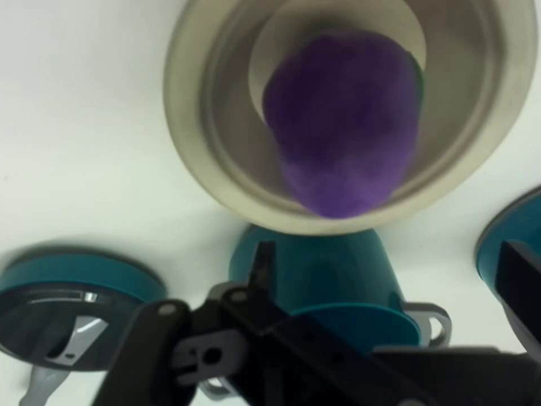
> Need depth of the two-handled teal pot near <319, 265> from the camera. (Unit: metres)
0.222 metres
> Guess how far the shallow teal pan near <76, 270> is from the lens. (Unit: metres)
0.259 metres
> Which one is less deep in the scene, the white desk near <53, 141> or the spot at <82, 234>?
the white desk near <53, 141>
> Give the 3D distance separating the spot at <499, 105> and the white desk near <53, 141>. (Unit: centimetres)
21.6 centimetres
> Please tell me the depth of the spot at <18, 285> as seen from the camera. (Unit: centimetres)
25.0 centimetres
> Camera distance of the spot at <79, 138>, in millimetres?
219 millimetres
